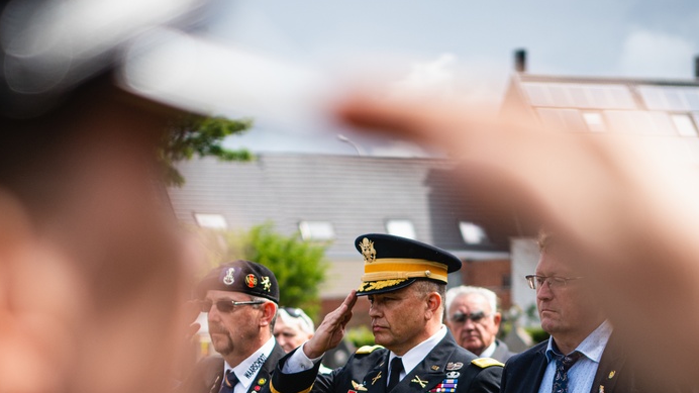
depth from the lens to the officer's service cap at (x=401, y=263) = 478.9 cm.
